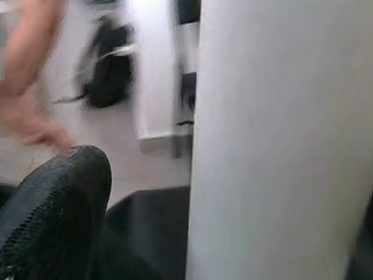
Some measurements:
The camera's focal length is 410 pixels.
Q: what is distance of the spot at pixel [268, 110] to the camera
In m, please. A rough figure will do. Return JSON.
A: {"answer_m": 0.06}
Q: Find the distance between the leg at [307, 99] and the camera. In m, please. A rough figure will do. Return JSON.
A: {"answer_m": 0.06}
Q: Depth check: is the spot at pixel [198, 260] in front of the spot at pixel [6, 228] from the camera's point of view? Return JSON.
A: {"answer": false}
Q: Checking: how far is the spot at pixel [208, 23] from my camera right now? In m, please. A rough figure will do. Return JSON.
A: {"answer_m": 0.06}
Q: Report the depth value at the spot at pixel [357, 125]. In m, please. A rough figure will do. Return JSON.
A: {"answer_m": 0.06}
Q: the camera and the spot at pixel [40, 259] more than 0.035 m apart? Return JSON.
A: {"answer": true}
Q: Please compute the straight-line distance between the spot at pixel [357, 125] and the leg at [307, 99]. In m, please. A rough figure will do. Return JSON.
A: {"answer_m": 0.01}
